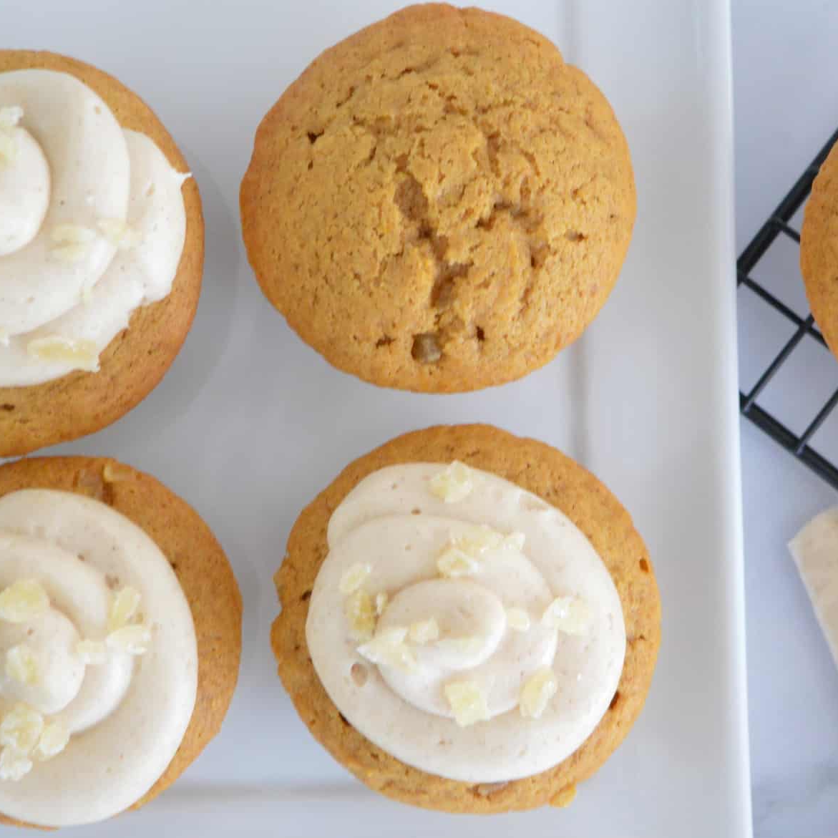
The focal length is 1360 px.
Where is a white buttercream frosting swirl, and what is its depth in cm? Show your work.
Location: (46, 658)
Edges: (1, 500), (92, 820)
Size in the image = √((92 - 1)² + (820 - 500)²) = 333 px
Real size ≈ 5.9 cm
Distance from the camera = focal length · real size / size in the image = 1360 · 5.9 / 333 = 24.1 cm
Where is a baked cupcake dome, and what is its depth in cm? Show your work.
Location: (544, 491)
Edges: (335, 754), (598, 483)
Size in the image = √((598 - 335)² + (754 - 483)²) = 378 px
Real size ≈ 7.2 cm
Distance from the camera = focal length · real size / size in the image = 1360 · 7.2 / 378 = 25.9 cm
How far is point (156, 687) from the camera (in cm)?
24.2
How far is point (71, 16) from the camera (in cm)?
28.2
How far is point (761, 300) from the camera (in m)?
0.305
